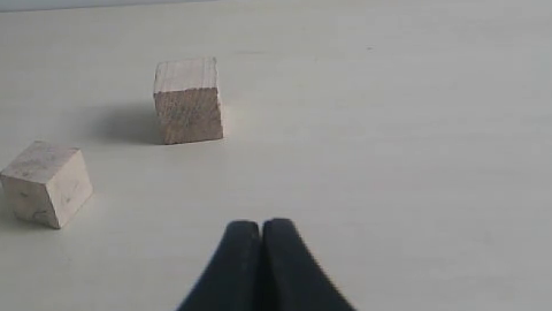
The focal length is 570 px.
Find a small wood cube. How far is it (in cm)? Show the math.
Pixel: (46, 184)
Edges: (16, 215), (80, 151)
Span in pixels = sqrt((80 - 16)^2 + (215 - 151)^2) = 91 px
Physical span ≈ 6.2 cm
Depth = focal length * physical span / span in pixels = 570 * 6.2 / 91 = 38.8 cm
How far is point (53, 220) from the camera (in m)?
0.380
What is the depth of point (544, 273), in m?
0.326
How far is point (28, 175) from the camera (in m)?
0.371
